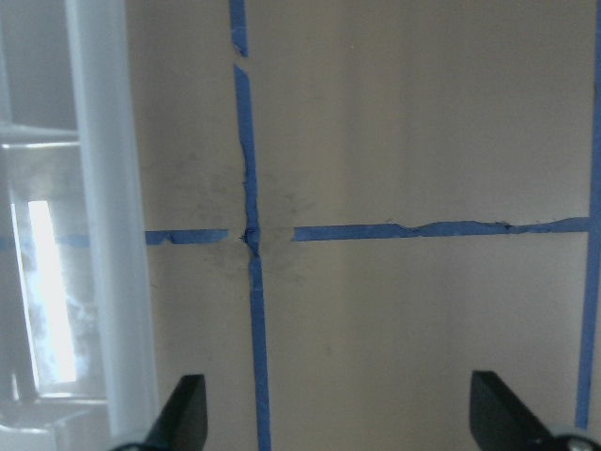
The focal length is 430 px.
Is the point at (x=563, y=121) more than 630 mm from where the picture was taken?
No.

How far is the point at (x=254, y=378) from me, looking through this camera? In millimeters, please. Roughly is fine. Reply in plain English.
Somewhere near 320 mm.

please estimate depth for the point at (x=207, y=380)
In millimeters, please. Roughly is fine. Reply in plain English.
321 mm.

If you measured straight from the point at (x=68, y=316) to the point at (x=254, y=378) with a ruler, what would you get? In millimeters, please. Roughly is fine. Reply in plain English.
It comes to 143 mm.

how far apart the point at (x=291, y=169) and the point at (x=563, y=121)
In millimeters, please. Roughly is fine. Reply in plain English.
183 mm

